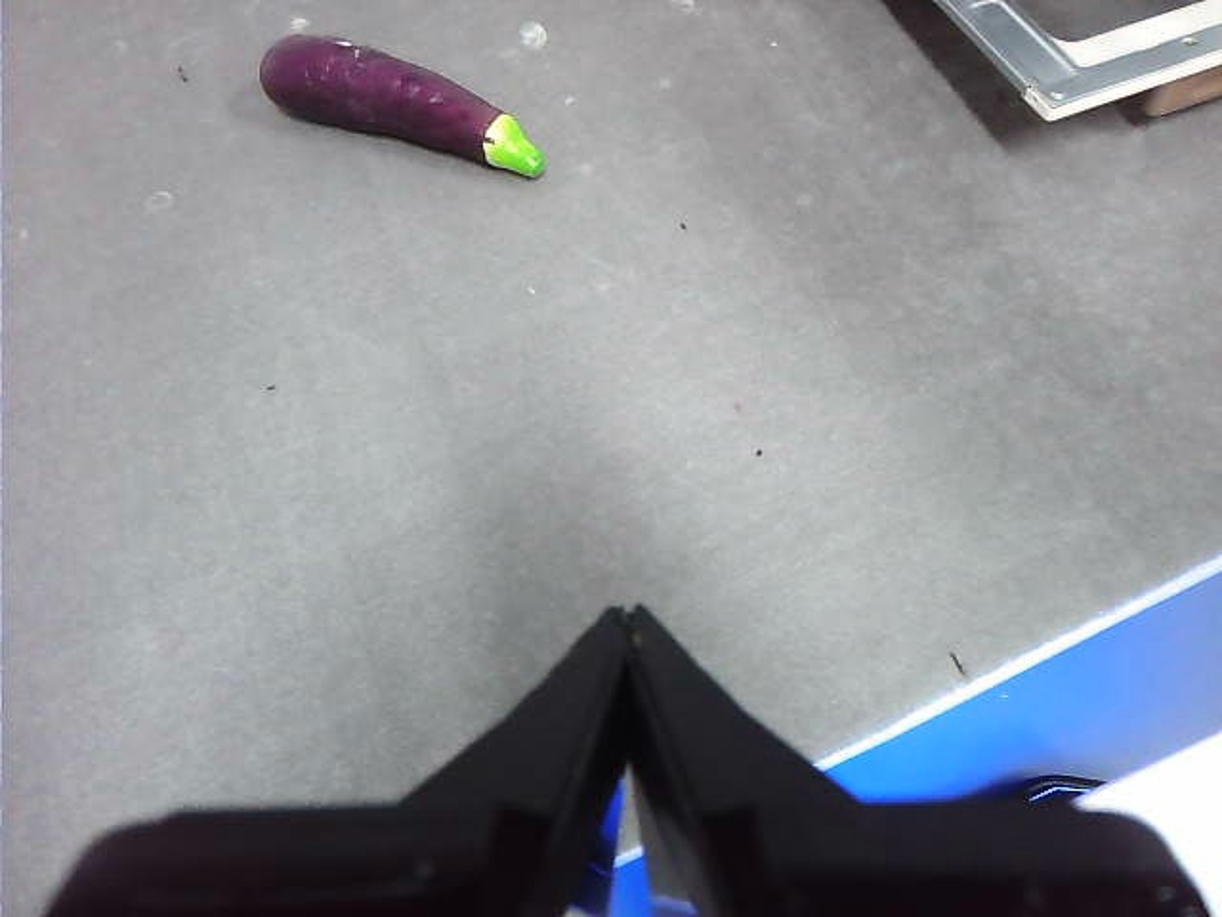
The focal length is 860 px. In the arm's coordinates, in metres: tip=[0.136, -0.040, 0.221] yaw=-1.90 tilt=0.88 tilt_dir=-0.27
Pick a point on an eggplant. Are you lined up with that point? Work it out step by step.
Eggplant: at (400, 102)
Going straight down, the gripper lands at: (673, 844)
Gap right in the image ~ -0.128 m
Gap up in the image ~ 0.348 m
Image right, in the arm's axes = (cos(yaw), sin(yaw)) = (cos(-1.90), sin(-1.90)) = (-0.323, -0.946)
Image up, in the arm's axes = (-sin(yaw), cos(yaw)) = (0.946, -0.323)
Move = gap right * image right + gap up * image up = -0.128 * (-0.323, -0.946) + 0.348 * (0.946, -0.323) = (0.371, 0.009) m
Target = tip + move = (0.136, -0.040) + (0.371, 0.009) = (0.507, -0.031) m
Length of the move = sqrt(0.371**2 + 0.009**2) = 0.371 m
Lined up (within 0.02 m)? 0.371 >= 0.02, so no
